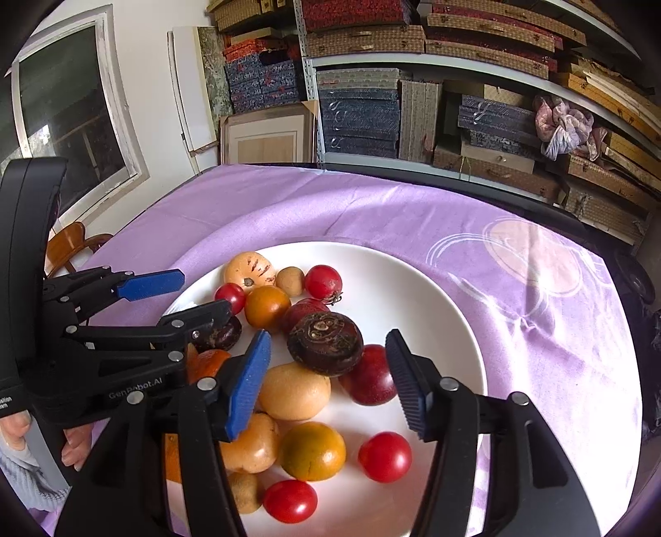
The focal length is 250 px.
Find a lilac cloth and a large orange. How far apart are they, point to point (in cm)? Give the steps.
Lilac cloth: at (540, 305), depth ≈ 18.3 cm
Large orange: at (267, 302), depth ≈ 19.1 cm
Offset across the image ≈ 25.6 cm
Depth offset = 19.1 - 18.3 = 0.8 cm
Distance = √(offset across the image² + depth offset²) = √(25.6² + 0.8²) = 25.6 cm
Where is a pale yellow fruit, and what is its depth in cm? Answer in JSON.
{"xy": [294, 394], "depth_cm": 12.9}
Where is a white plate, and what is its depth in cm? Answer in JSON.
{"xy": [386, 295], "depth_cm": 18.7}
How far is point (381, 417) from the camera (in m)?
0.139
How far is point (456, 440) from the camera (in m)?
0.050
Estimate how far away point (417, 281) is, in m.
0.176
